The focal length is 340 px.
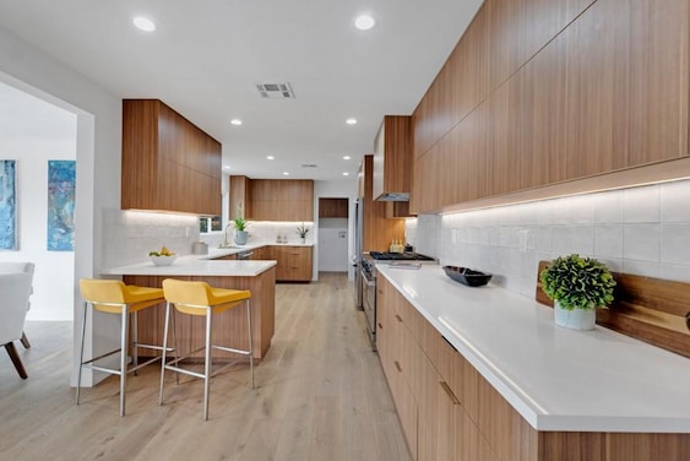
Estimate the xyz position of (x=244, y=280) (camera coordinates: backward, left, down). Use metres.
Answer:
(-3.14, 0.95, 0.47)

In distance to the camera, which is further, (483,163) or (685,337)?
(483,163)

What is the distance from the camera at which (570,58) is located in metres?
1.05

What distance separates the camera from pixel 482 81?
1.73 m

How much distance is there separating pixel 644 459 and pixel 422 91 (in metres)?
2.71

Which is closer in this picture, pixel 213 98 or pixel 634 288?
pixel 634 288

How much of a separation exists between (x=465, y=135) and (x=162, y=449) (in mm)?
2553

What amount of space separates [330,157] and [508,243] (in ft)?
13.2

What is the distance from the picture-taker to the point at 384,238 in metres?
5.13

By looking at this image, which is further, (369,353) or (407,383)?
(369,353)

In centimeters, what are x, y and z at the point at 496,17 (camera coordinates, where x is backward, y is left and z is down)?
(-156, -70, -98)

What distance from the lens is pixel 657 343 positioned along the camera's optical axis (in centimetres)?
108

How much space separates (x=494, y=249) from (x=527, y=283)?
42cm

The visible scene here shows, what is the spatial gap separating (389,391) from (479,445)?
1.84 metres

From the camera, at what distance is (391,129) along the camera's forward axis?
139 inches

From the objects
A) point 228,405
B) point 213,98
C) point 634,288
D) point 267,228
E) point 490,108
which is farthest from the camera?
point 267,228

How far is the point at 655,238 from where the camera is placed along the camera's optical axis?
116cm

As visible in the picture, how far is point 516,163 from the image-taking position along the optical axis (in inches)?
54.7

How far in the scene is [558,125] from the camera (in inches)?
44.0

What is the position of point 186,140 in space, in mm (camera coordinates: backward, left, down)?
(-3702, 1789, -1016)

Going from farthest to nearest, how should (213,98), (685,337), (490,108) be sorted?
(213,98) → (490,108) → (685,337)

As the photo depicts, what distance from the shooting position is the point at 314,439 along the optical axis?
2086 mm

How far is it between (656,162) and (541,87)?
54cm
